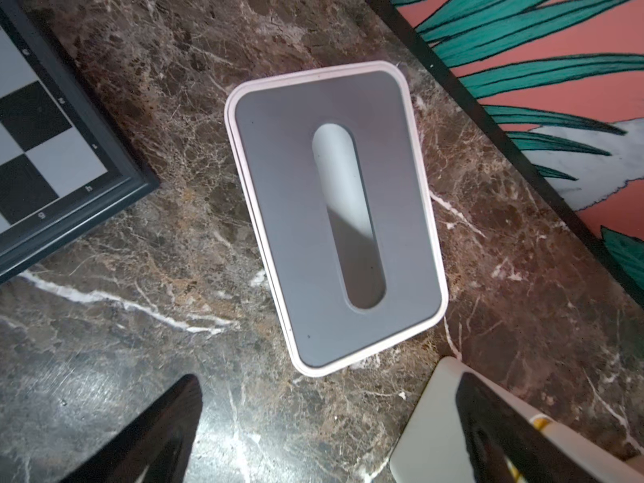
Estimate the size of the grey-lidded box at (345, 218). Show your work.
Physical size ≈ 18.0 cm
Opposite edges: (308, 71), (379, 350)
Size in pixels = √((379 − 308)² + (350 − 71)²) = 288 px
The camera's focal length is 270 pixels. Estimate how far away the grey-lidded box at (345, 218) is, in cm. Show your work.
Distance = focal length × physical size ÷ size in pixels = 270 × 18.0 ÷ 288 = 16.9 cm
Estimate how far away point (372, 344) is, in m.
0.189
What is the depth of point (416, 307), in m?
0.198
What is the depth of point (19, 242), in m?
0.153
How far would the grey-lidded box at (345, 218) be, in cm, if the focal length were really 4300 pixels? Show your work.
Distance = focal length × physical size ÷ size in pixels = 4300 × 18.0 ÷ 288 = 268.8 cm
